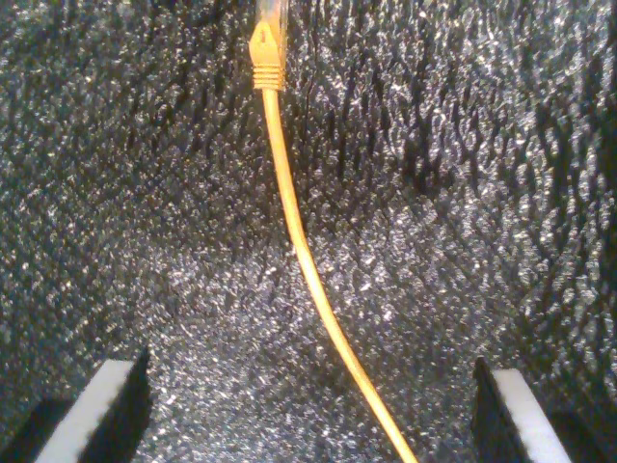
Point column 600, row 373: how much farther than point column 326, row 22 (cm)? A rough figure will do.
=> About 6 cm.
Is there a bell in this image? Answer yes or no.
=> No.
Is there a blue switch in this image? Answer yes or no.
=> No.
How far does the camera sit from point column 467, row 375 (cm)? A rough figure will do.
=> About 29 cm.
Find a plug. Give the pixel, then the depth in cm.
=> column 269, row 43, 24 cm
